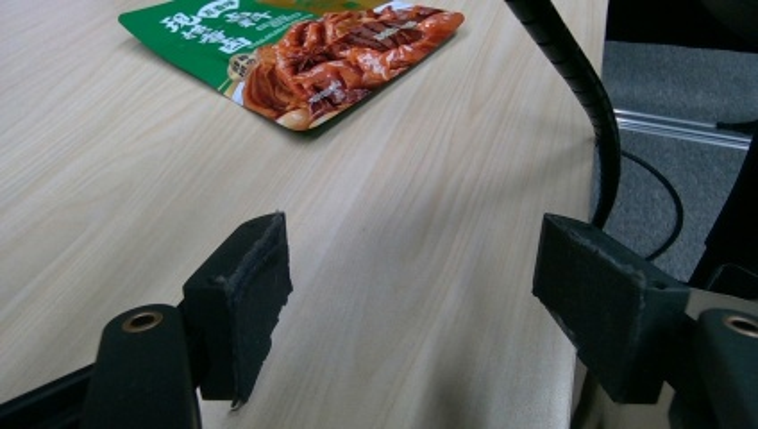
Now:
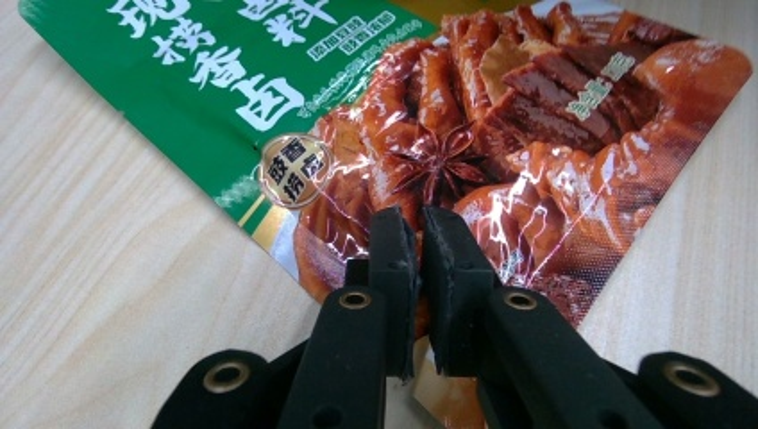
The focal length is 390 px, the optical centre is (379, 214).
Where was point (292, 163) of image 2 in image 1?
[242, 62]
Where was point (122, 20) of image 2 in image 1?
[166, 25]
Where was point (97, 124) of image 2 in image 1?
[150, 68]
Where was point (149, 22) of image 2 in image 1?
[180, 26]
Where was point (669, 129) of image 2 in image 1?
[424, 43]
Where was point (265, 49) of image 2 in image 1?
[236, 29]
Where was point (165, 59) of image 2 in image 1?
[187, 38]
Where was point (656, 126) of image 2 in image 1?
[418, 43]
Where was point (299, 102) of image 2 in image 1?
[249, 43]
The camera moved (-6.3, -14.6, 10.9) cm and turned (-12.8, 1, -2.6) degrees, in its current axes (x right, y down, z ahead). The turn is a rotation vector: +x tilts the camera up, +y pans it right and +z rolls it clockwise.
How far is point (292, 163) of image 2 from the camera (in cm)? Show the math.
Same point in image 1: (242, 62)
Lens distortion: small
Without the rotation = (242, 62) rotated by (12.8, -1, 2.6) degrees = (226, -59)
Disparity in y = -59 - 163 = -222 px
Pixels from centre = -59 - 214 = -273 px
Depth = (focal length * move down - pixels from centre * move ahead) / disparity = (390 * (-14.6) - (-273) * 10.9) / (-222) = (-5694 - (-2975.7)) / (-222) = -2718.3 / (-222) = 12.2 cm
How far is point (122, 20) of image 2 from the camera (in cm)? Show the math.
Same point in image 1: (166, 25)
Lens distortion: small
Without the rotation = (166, 25) rotated by (12.8, -1, 2.6) degrees = (135, -113)
Disparity in y = -113 - 20 = -133 px
Pixels from centre = -113 - 214 = -327 px
Depth = (focal length * move down - pixels from centre * move ahead) / disparity = (390 * (-14.6) - (-327) * 10.9) / (-133) = (-5694 - (-3564.3)) / (-133) = -2129.7 / (-133) = 16.0 cm
